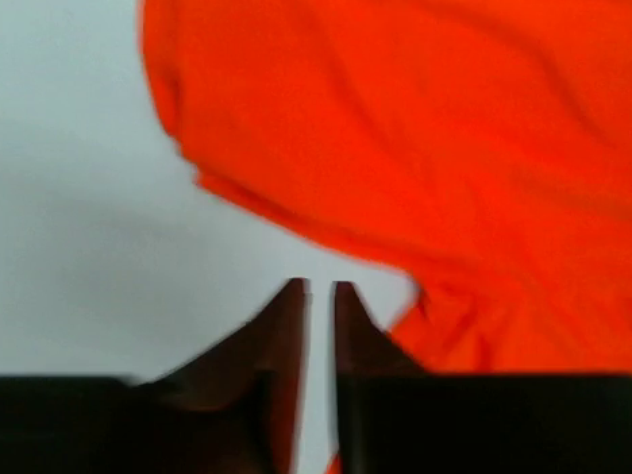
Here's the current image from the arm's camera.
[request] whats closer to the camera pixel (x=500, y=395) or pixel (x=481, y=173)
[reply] Pretty sure it's pixel (x=500, y=395).
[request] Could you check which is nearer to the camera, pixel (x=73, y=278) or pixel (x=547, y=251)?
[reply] I'd say pixel (x=73, y=278).
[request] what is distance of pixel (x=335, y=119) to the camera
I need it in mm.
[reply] Roughly 344 millimeters from the viewpoint.
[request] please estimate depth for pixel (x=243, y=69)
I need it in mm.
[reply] Around 326 millimeters.
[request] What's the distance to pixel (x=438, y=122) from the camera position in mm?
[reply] The camera is 357 millimeters from pixel (x=438, y=122).
